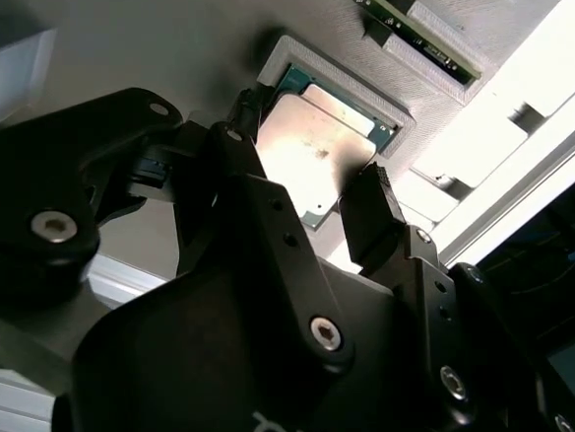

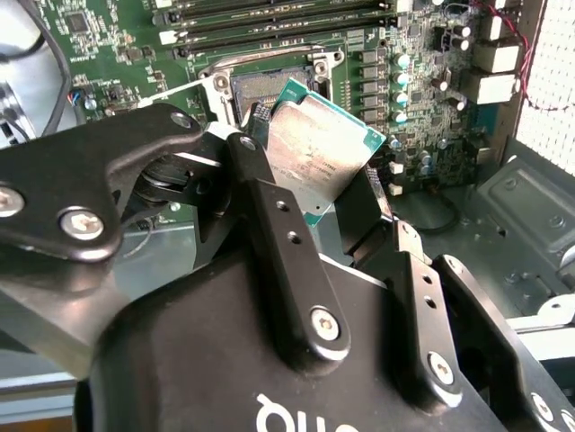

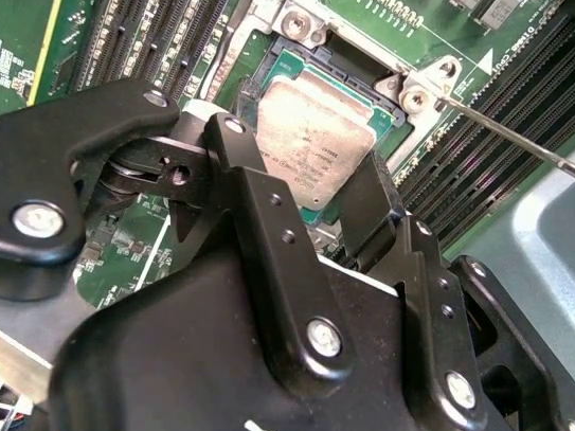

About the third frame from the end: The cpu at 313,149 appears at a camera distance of 0.145m.
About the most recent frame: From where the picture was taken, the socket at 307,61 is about 0.132m away.
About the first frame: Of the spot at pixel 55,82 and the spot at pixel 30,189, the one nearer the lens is the spot at pixel 30,189.
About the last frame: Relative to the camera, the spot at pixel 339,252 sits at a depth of 0.188m.
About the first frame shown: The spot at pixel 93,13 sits 0.131m from the camera.
